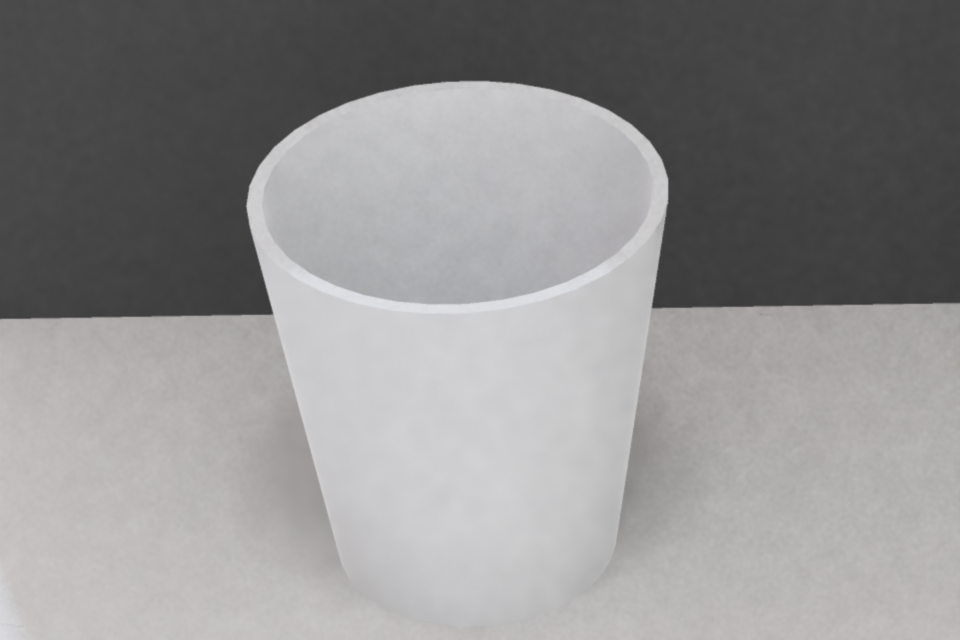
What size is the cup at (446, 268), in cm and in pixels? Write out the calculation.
Actual size ≈ 11.0 cm
Edges: (395, 612), (475, 81)
Apparent size = √((475 − 395)² + (612 − 81)²) = 537 px
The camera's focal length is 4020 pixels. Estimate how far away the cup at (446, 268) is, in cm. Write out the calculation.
Depth = focal length × actual size ÷ apparent size = 4020 × 11.0 ÷ 537 = 82.3 cm
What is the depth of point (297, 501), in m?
0.86
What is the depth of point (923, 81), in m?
0.88
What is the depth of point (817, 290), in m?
0.91
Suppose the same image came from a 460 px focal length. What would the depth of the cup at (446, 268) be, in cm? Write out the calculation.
Depth = focal length × actual size ÷ apparent size = 460 × 11.0 ÷ 537 = 9.4 cm
